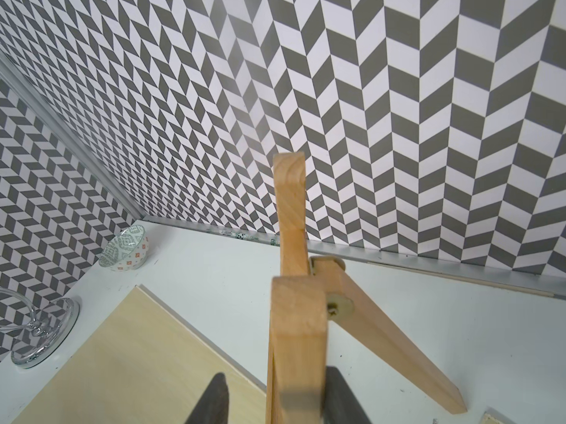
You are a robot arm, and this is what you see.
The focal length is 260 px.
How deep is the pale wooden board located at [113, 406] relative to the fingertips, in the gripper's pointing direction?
6.5 inches from the fingertips.
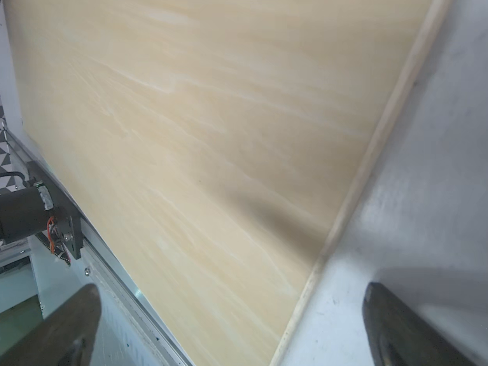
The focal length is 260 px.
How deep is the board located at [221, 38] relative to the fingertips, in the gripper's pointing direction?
2.2 inches from the fingertips.
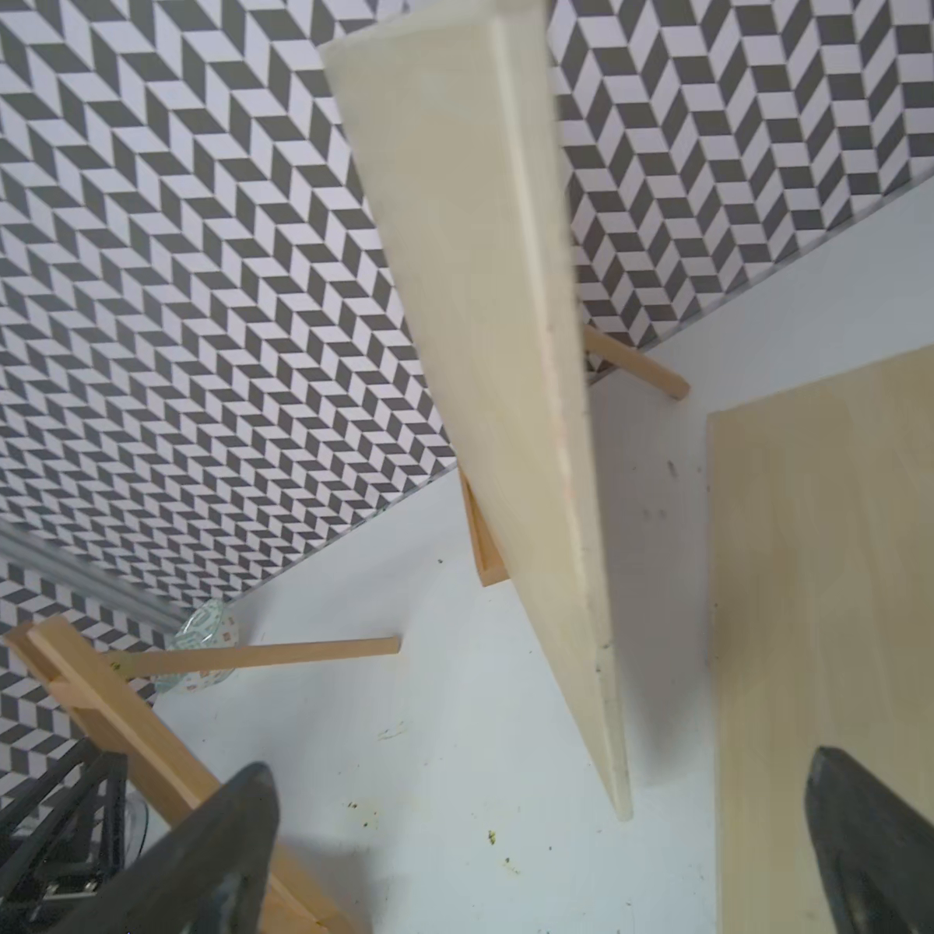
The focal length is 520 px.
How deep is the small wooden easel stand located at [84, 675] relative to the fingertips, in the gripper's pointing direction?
5.2 inches from the fingertips.
